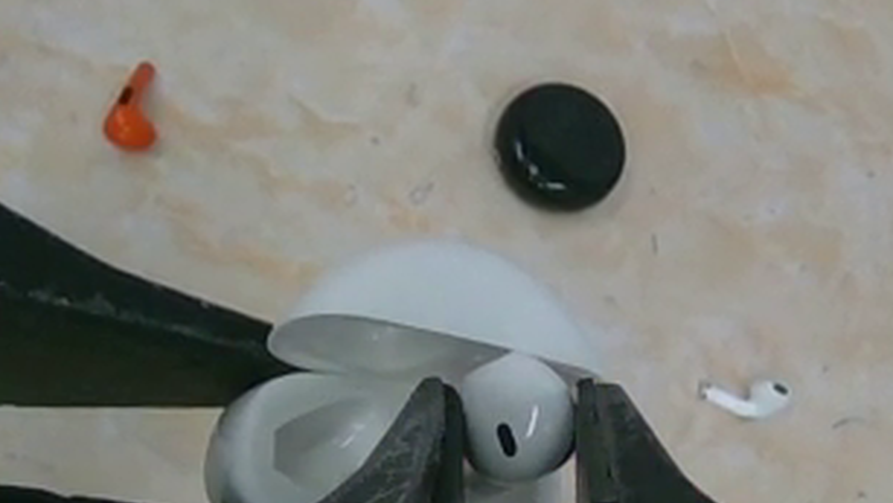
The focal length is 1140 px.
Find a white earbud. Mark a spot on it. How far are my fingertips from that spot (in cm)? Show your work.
Where the fingertips would meet: at (532, 403), depth ≈ 14.9 cm
White earbud: at (519, 411), depth ≈ 14.0 cm
Forward = object depth - fingertip depth = 14.0 - 14.9 = -0.9 cm
Right of the fingertips ≈ -0.1 cm
Down from the fingertips ≈ 0.0 cm
Total distance = √(forward² + right² + down²) = √((-0.9)² + (-0.1)² + 0.0²) = 0.9 cm
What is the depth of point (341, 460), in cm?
14.7
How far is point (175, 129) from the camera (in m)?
0.382
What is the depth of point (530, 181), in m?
0.407
